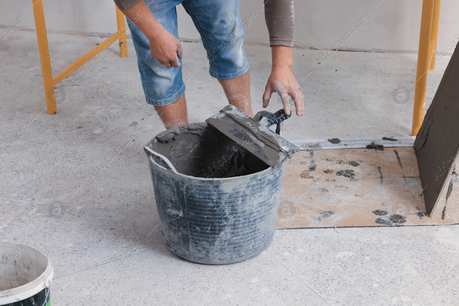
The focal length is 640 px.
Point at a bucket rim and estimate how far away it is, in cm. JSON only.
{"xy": [203, 178], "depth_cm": 176.3}
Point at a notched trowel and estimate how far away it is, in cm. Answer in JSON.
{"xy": [256, 133], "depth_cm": 186.9}
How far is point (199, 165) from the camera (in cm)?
216.4
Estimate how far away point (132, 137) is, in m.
2.67
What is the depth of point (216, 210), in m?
1.82
